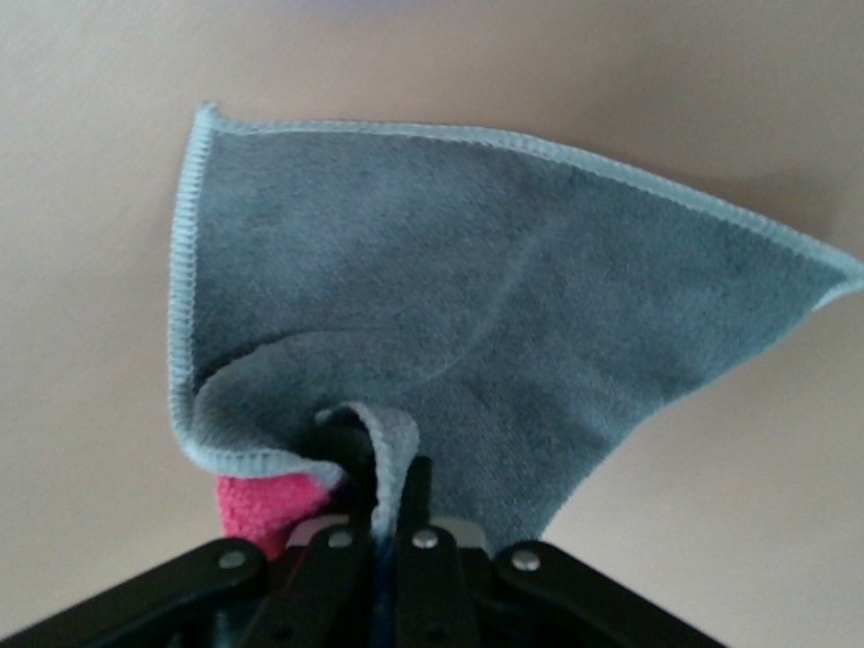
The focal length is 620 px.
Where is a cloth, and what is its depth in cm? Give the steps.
Location: (506, 292)
Edge pixels: (169, 299), (729, 368)
Span in pixels = √((729 − 169)² + (368 − 299)²) = 564 px
Physical span ≈ 19.1 cm
Distance from the camera = focal length × physical span / span in pixels = 620 × 19.1 / 564 = 21.0 cm
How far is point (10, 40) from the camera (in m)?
0.161
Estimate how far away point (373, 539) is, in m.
0.123
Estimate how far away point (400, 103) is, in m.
0.184
